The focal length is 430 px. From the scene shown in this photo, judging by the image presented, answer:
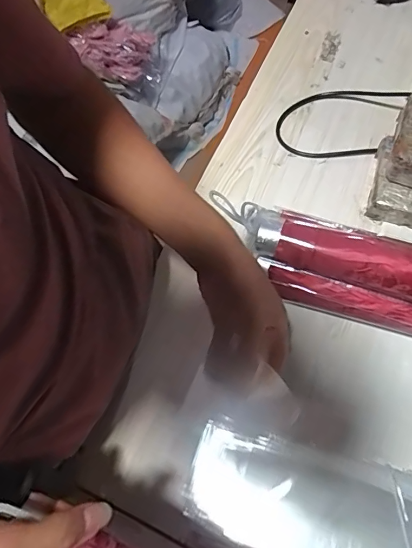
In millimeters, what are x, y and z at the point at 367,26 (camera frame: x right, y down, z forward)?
(268, -411, 618)

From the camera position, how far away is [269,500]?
1.601ft

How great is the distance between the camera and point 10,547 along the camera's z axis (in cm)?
31.0

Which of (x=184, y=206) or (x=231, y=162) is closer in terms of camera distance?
(x=184, y=206)

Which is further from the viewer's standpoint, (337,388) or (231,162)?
(231,162)

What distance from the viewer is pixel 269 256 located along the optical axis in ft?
1.620

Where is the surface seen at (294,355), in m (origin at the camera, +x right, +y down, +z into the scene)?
(0.109, 0.093, 0.525)

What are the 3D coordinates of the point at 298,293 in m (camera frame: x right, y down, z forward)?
(0.110, 0.020, 0.501)

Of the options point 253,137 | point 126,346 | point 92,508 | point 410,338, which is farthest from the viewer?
point 253,137

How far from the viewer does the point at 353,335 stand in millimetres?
518

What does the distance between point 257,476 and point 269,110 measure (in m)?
0.470

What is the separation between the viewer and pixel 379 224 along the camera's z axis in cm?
54.2

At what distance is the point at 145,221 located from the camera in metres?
0.415

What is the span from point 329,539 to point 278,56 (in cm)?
64.6

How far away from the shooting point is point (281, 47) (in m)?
0.652

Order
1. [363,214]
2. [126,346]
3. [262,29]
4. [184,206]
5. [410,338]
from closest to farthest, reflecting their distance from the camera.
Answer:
[184,206], [126,346], [410,338], [363,214], [262,29]

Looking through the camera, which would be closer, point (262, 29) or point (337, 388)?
point (337, 388)

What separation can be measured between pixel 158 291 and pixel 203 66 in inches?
39.88

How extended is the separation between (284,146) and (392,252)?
0.236m

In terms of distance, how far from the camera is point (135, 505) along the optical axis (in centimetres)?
51.2

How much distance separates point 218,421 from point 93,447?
139 millimetres

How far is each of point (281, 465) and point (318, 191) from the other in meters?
0.333

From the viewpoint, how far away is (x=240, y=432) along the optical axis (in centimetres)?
51.5
